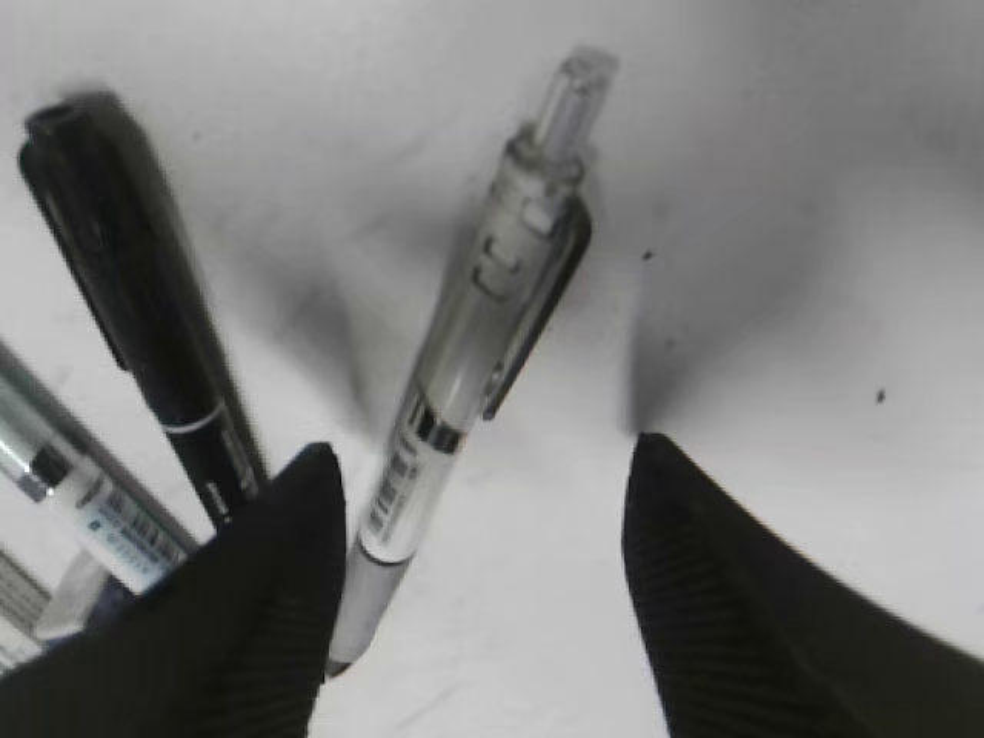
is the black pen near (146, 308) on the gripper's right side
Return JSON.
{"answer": false}
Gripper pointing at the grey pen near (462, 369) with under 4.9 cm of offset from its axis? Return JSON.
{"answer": true}
